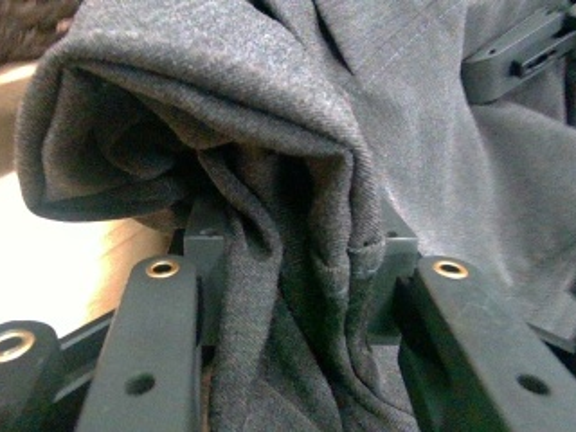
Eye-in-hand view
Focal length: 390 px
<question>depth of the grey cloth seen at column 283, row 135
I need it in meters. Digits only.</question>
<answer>0.067</answer>
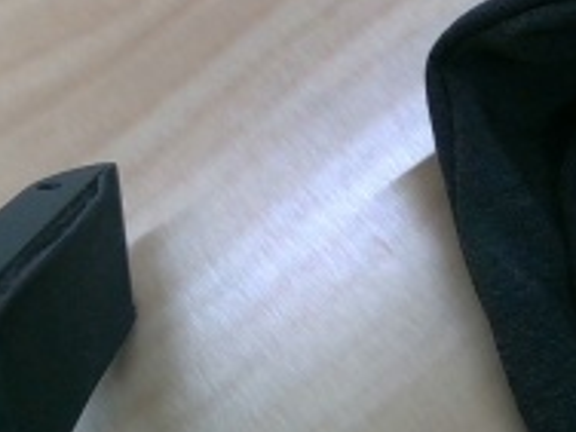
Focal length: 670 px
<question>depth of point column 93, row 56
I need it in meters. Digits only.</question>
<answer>0.125</answer>
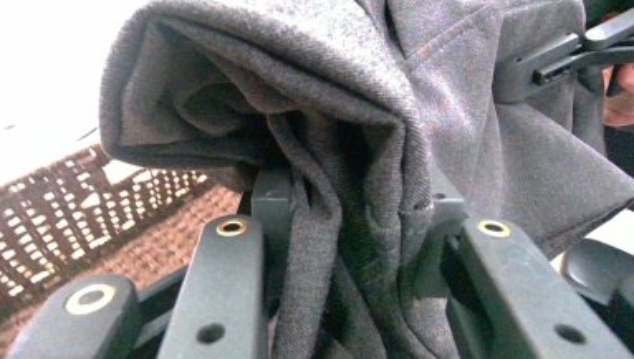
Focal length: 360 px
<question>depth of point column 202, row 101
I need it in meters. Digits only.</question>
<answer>0.086</answer>
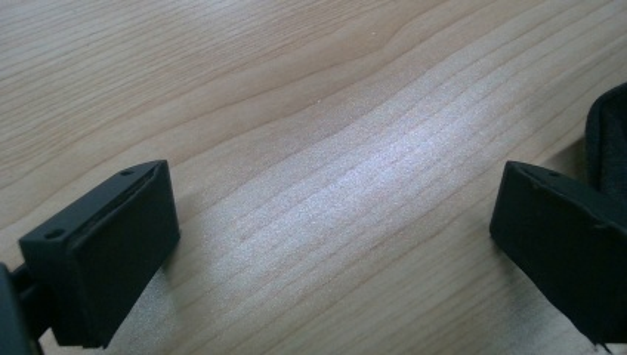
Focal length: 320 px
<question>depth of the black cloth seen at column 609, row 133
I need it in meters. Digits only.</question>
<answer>0.088</answer>
